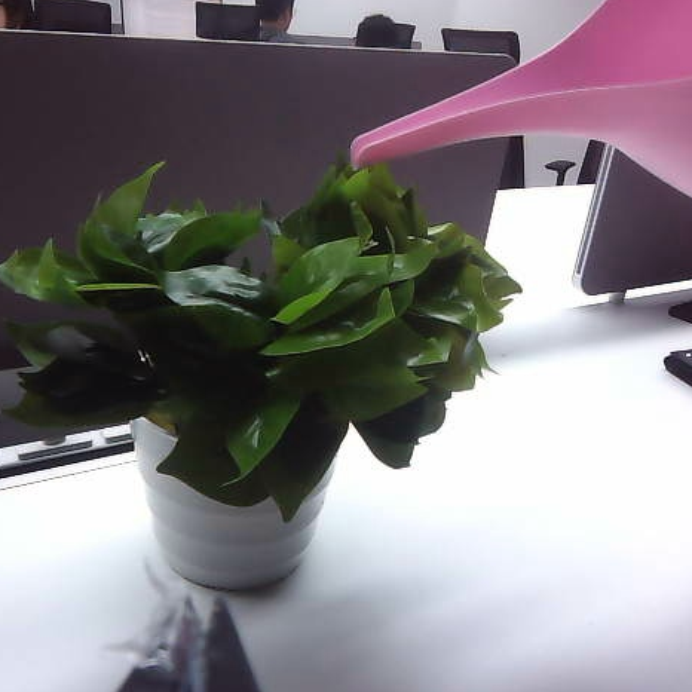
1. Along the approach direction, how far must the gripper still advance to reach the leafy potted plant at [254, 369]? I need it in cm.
Approx. 21.5 centimetres.
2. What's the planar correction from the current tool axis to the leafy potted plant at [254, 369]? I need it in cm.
Right: 0.2 centimetres; down: 8.4 centimetres.
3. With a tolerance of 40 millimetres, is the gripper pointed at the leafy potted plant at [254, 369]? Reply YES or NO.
NO.
